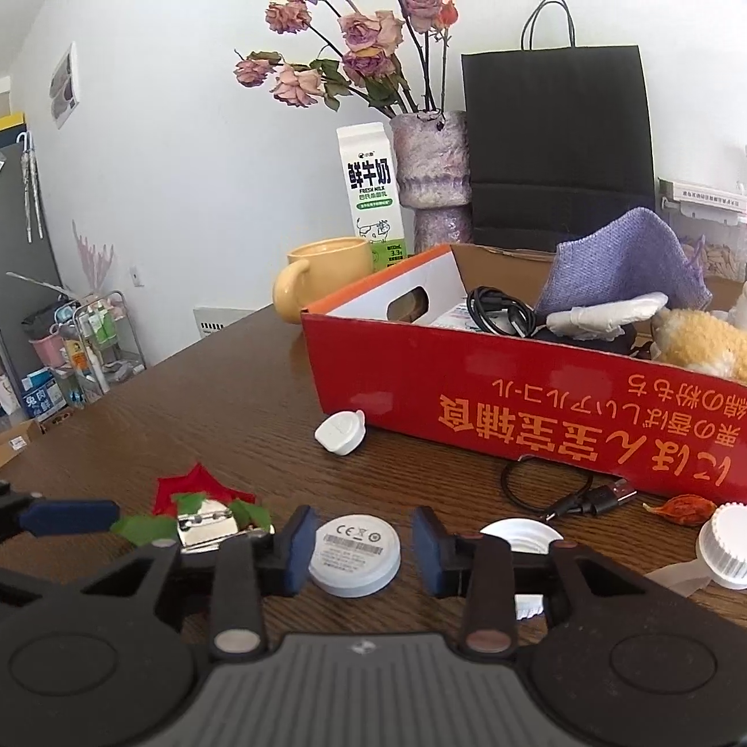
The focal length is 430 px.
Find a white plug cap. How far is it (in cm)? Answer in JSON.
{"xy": [342, 431], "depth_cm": 24.7}
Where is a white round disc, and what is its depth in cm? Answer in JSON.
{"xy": [356, 555], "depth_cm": 16.7}
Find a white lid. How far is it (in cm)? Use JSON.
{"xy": [523, 532], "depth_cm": 16.0}
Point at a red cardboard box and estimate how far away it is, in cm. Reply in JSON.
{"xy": [537, 403], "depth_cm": 18.8}
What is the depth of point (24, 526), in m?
0.154
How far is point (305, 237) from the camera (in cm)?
87.7
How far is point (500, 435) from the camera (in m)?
0.211
